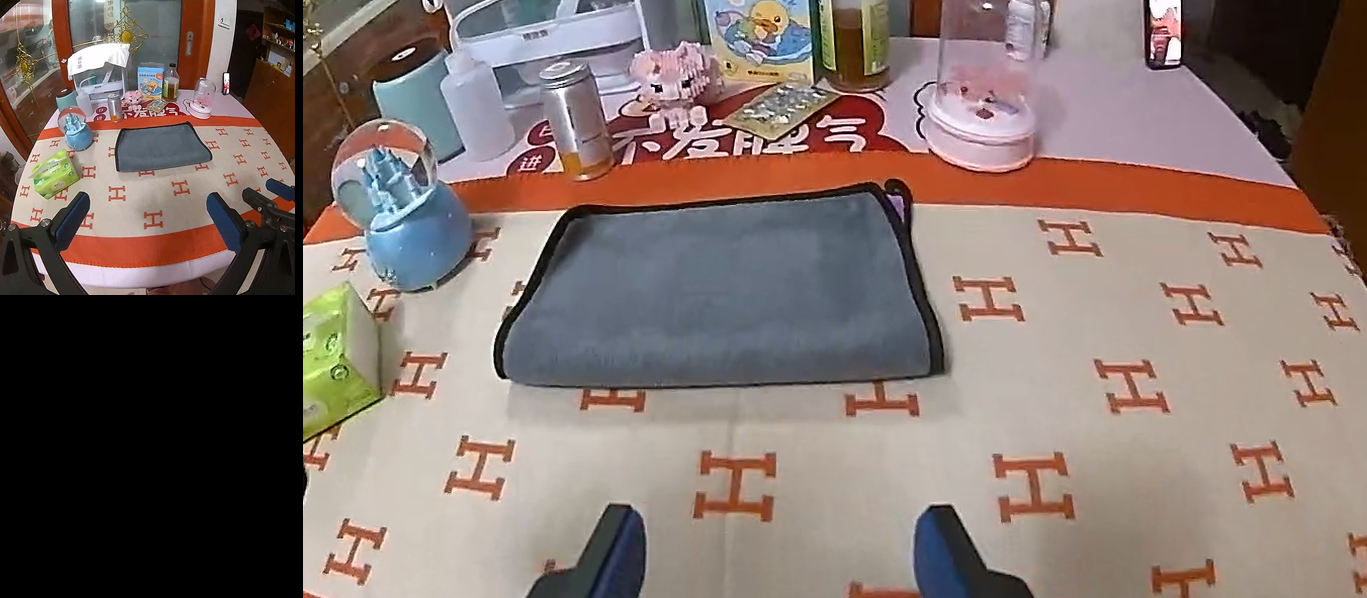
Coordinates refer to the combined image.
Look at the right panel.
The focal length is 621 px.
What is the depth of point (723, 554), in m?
0.325
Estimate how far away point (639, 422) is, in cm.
38.4
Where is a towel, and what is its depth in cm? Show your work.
Position in the image: (721, 293)
Edge pixels: (507, 313), (923, 279)
Size in pixels = √((923 - 507)² + (313 - 279)²) = 417 px
Physical size ≈ 29.8 cm
Depth = focal length × physical size / size in pixels = 621 × 29.8 / 417 = 44.4 cm
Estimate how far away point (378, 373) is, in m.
0.426
